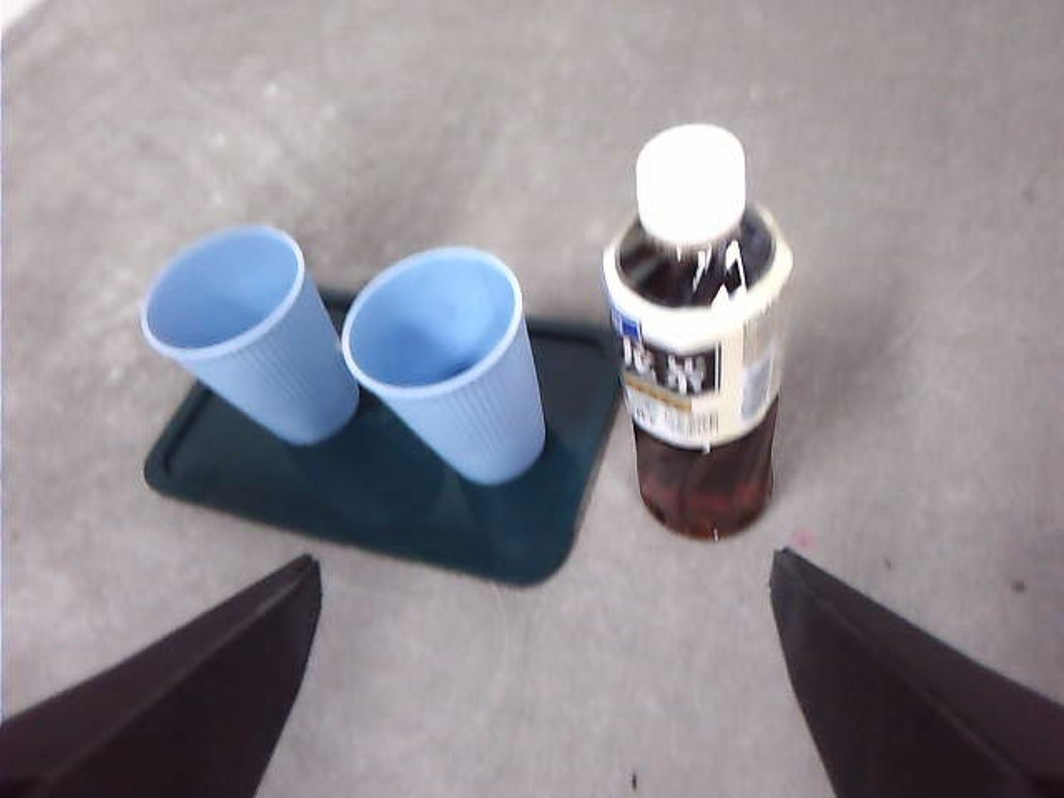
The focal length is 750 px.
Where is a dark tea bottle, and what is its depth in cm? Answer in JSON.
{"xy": [695, 273], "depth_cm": 22.4}
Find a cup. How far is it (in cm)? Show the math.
Pixel: (235, 308)
Endpoints: (219, 395), (307, 273)
Size in the image = √((307 - 219)² + (395 - 273)²) = 150 px
Physical size ≈ 7.9 cm
Depth = focal length · physical size / size in the image = 750 · 7.9 / 150 = 39.5 cm
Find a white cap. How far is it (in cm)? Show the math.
Pixel: (692, 165)
Endpoints: (691, 125), (691, 243)
Size in the image = 243 - 125 = 118 px
Physical size ≈ 3.5 cm
Depth = focal length · physical size / size in the image = 750 · 3.5 / 118 = 22.2 cm
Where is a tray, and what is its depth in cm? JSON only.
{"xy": [371, 489], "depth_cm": 41.5}
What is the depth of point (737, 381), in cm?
25.2
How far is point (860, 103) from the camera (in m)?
0.504
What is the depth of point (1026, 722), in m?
0.073
